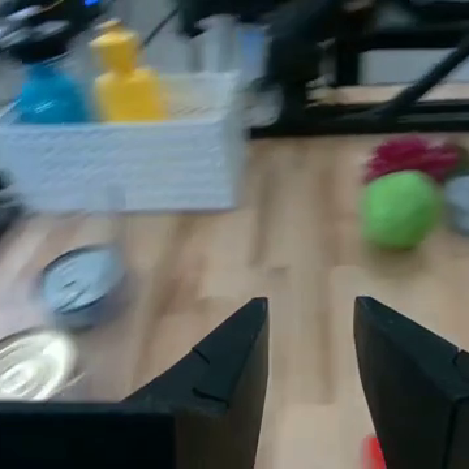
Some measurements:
> Does the right half of the photo contain more or less of the green apple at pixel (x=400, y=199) than the left half?
more
> If the gripper and the green apple were listed in the camera's left-to-right order, would the green apple come last?
yes
